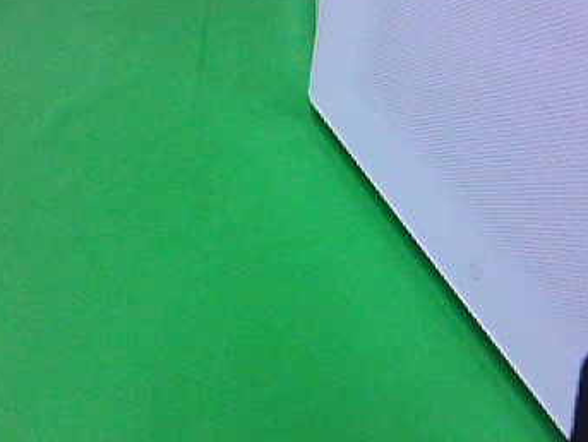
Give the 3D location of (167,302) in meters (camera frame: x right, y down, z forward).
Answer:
(-0.064, 0.041, 0.423)

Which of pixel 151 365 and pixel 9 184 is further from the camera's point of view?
pixel 9 184

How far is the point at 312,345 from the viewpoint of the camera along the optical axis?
414 mm

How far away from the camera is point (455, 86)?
387 millimetres

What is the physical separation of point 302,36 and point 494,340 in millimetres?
259

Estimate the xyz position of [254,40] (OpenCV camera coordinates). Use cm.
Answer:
(-2.7, -12.3, 56.9)

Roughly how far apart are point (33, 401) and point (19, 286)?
6.6cm

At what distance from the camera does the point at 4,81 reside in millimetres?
526

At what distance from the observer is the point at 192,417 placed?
1.259ft

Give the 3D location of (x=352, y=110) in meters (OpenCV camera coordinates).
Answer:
(0.033, -0.063, 0.481)

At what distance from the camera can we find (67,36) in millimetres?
559

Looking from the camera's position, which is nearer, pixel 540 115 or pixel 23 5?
pixel 540 115

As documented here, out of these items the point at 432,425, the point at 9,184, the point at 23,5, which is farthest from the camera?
the point at 23,5

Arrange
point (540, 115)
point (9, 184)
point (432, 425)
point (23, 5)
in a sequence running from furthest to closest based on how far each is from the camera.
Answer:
1. point (23, 5)
2. point (9, 184)
3. point (432, 425)
4. point (540, 115)

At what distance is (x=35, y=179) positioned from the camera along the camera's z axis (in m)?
0.47

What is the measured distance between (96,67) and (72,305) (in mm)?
188

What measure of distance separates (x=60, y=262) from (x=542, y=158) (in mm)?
242

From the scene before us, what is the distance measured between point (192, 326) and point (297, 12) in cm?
27.2

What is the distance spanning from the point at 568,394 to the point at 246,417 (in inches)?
5.62

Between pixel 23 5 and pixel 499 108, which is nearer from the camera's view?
pixel 499 108

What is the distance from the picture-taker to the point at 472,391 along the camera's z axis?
0.40 metres

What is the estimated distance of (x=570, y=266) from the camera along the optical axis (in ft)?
1.17

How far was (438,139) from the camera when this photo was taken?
41.2cm
